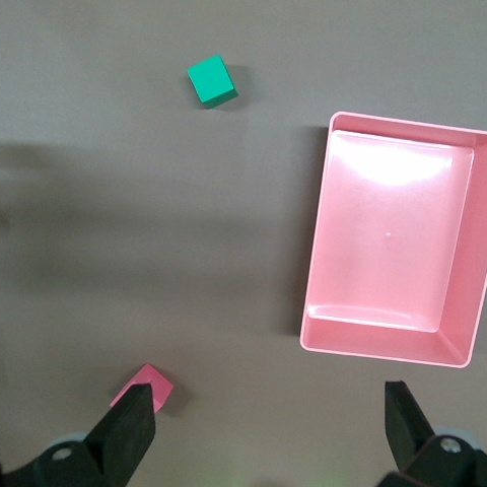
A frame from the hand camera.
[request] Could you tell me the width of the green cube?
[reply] 50 mm.
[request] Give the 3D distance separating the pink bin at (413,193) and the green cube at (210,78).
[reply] 337 mm.
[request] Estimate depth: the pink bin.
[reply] 601 mm.
